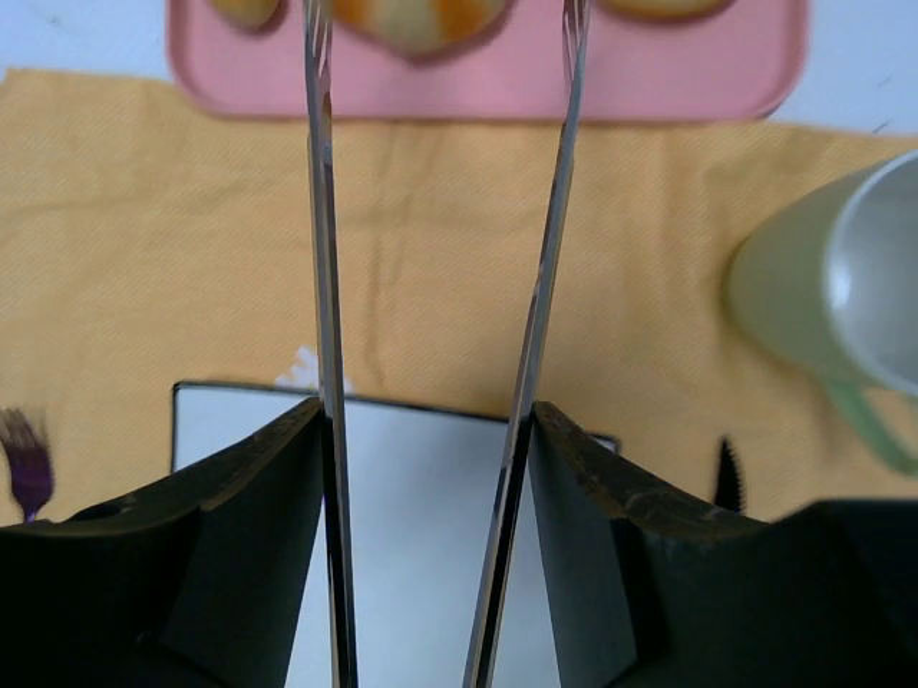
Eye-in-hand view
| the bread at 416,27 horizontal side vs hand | Left |
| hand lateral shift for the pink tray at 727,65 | Right by 14.0 centimetres |
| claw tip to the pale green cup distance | 13.7 centimetres |
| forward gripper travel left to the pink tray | 19.8 centimetres |
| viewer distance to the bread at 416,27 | 24.9 centimetres |
